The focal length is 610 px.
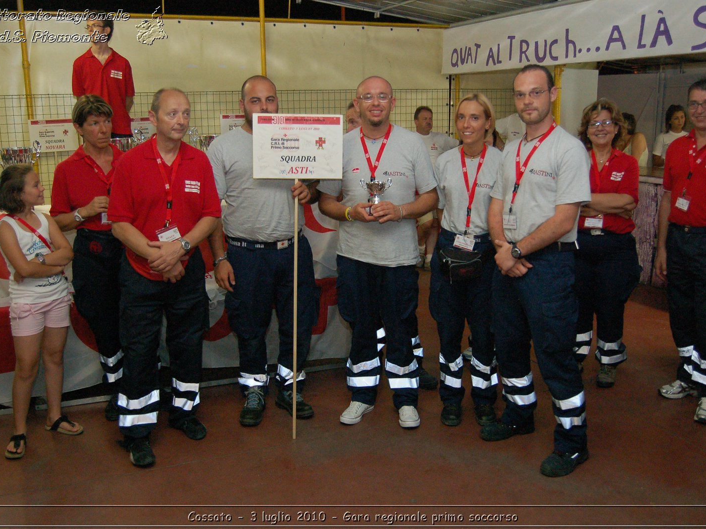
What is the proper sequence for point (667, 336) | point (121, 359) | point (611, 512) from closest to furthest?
1. point (611, 512)
2. point (121, 359)
3. point (667, 336)

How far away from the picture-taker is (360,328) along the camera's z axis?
359 cm

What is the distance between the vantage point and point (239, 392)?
4.15 metres

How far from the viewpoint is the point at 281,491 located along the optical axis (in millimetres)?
2930

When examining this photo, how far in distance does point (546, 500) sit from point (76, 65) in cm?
514

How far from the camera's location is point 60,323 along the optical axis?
3.40 meters

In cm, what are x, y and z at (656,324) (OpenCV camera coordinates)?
(271, 54, 544)

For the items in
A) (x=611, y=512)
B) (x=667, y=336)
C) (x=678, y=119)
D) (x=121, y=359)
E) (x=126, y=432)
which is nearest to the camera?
(x=611, y=512)

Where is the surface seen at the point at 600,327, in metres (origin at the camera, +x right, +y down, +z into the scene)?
(1.69, 0.43, 4.16)

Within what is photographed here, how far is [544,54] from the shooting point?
19.9 feet

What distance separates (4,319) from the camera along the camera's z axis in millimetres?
3694

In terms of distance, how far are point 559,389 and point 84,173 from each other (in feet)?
9.37

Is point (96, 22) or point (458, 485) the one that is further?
point (96, 22)

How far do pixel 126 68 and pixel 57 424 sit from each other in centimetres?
343

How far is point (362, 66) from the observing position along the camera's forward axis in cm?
777

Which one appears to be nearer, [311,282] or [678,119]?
[311,282]

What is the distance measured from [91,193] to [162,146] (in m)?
0.64

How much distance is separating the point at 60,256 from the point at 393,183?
73.5 inches

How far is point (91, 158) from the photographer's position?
3538mm

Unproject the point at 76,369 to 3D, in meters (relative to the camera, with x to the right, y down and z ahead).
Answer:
(-1.79, 0.68, 3.95)

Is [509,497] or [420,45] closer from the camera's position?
[509,497]

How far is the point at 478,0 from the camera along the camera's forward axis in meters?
6.62

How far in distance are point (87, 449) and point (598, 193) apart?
133 inches
